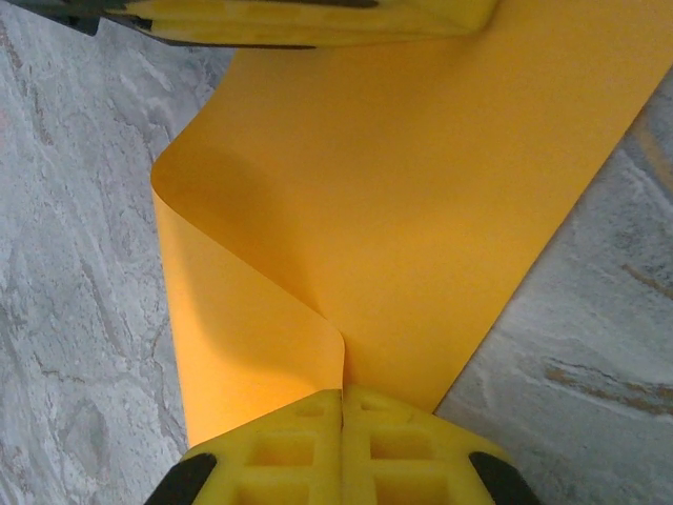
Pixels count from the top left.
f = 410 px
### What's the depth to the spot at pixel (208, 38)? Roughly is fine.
~3 inches

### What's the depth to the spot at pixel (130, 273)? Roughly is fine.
~6 inches

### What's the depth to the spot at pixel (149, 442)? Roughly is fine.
~5 inches

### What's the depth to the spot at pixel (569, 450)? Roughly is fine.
~3 inches

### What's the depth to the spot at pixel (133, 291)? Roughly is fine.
~6 inches

